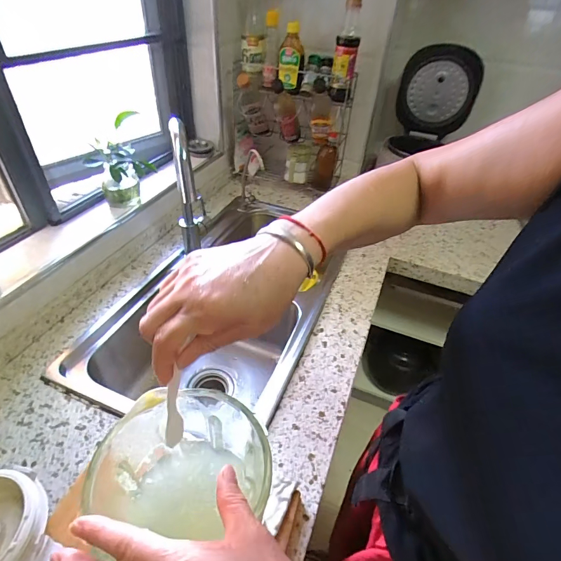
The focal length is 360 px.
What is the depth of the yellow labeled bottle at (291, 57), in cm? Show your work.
Opposite edges: (293, 21), (289, 93)
True span ≈ 20.6 cm
Span in pixels = √((293 - 289)² + (93 - 21)²) = 72 px
Depth = focal length × true span / span in pixels = 360 × 20.6 / 72 = 103.0 cm
